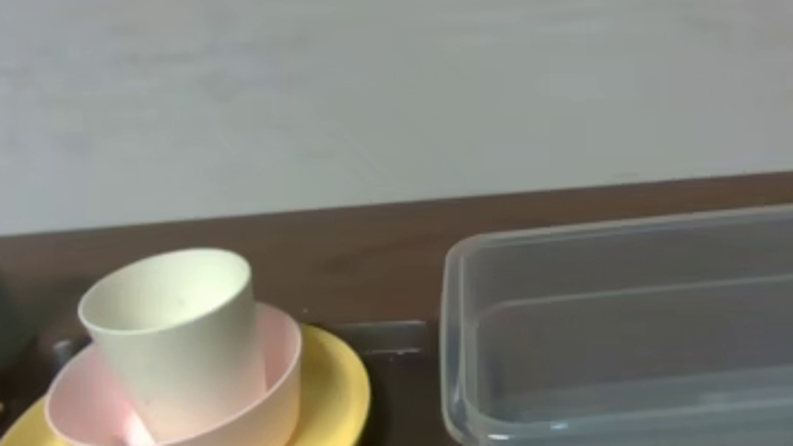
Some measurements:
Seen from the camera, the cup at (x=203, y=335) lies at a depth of 30.1 cm.
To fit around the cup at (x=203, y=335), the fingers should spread 6.8 cm.
